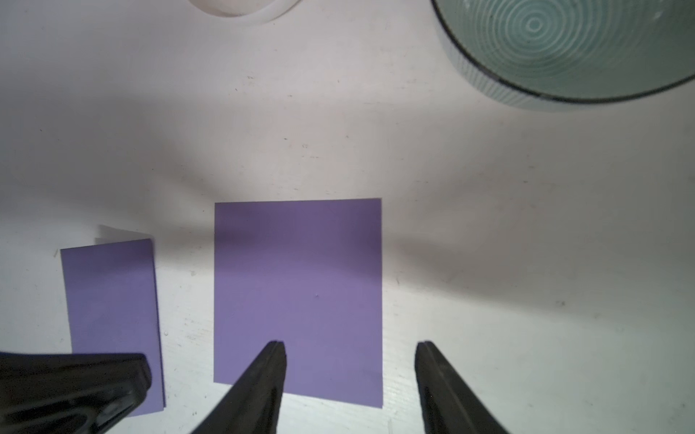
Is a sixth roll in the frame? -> Nope
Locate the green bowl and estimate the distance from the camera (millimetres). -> <564, 49>, 115 millimetres
